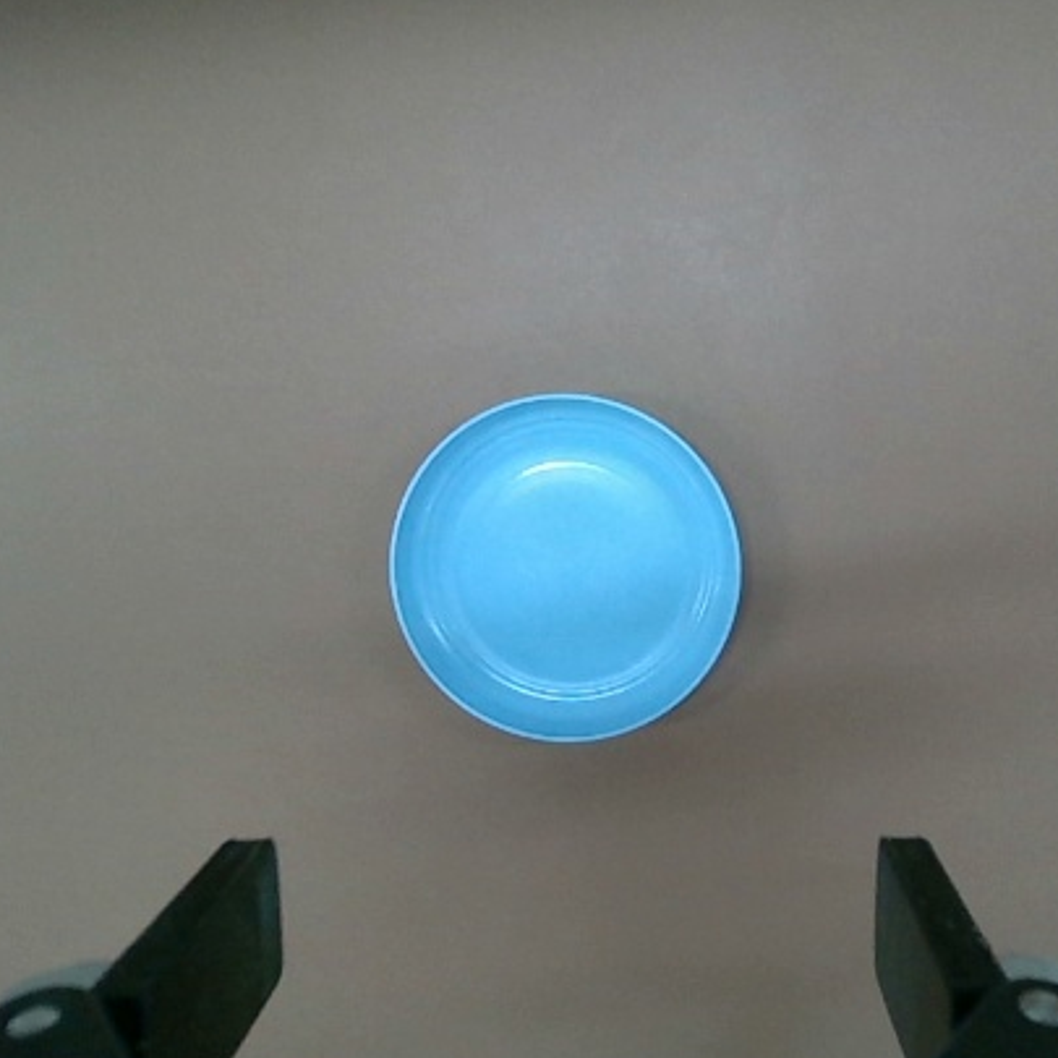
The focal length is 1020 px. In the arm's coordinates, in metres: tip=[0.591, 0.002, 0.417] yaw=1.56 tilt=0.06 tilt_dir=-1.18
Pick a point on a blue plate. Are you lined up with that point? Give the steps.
Blue plate: pixel (565, 531)
Going straight down, the gripper lands at: (669, 504)
Error right in the picture ≈ -0.060 m
Error up in the picture ≈ -0.016 m
Picture right, in the arm's axes = (cos(yaw), sin(yaw)) = (cos(1.56), sin(1.56)) = (0.011, 1.000)
Picture up, in the arm's axes = (-sin(yaw), cos(yaw)) = (-1.000, 0.011)
Move = error right × picture right + error up × picture up = -0.060 × (0.011, 1.000) + (-0.016) × (-1.000, 0.011) = (0.015, -0.060) m
Target = tip + move = (0.591, 0.002) + (0.015, -0.060) = (0.606, -0.058) m
Distance to move = √(0.015² + (-0.060)²) = 0.062 m
Lined up (within 0.02 m)? 0.062 ≥ 0.02, so no
